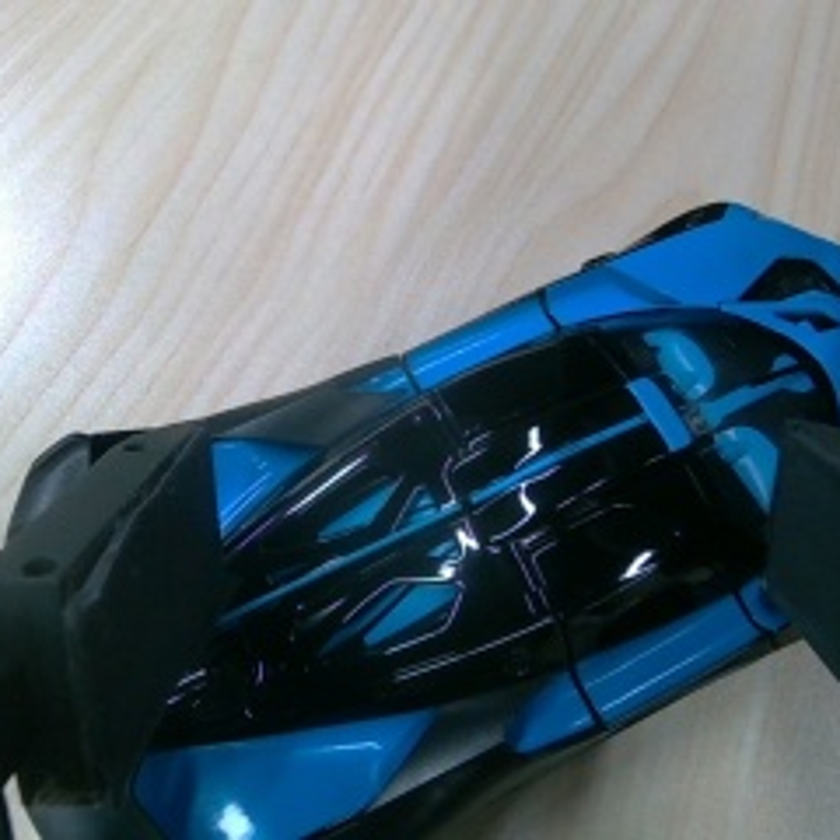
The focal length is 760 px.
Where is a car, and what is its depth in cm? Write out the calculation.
Location: (495, 498)
Endpoints: (450, 334), (619, 730)
Span in pixels = √((619 − 450)² + (730 − 334)²) = 431 px
Actual span ≈ 5.5 cm
Depth = focal length × actual span / span in pixels = 760 × 5.5 / 431 = 9.7 cm
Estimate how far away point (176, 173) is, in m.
0.173
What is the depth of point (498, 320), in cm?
10.8
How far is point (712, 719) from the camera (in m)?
0.119
